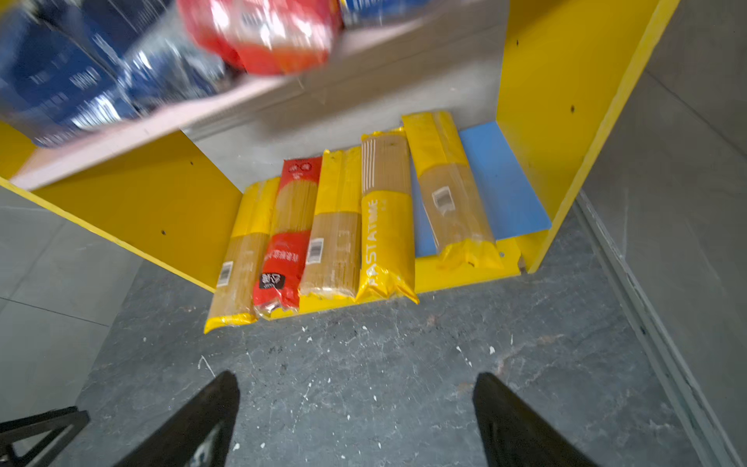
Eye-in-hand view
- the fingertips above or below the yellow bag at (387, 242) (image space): below
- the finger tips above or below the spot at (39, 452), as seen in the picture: above
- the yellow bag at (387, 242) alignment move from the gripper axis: 3.9 centimeters to the right and 7.2 centimeters down
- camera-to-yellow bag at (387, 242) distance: 33.3 centimeters
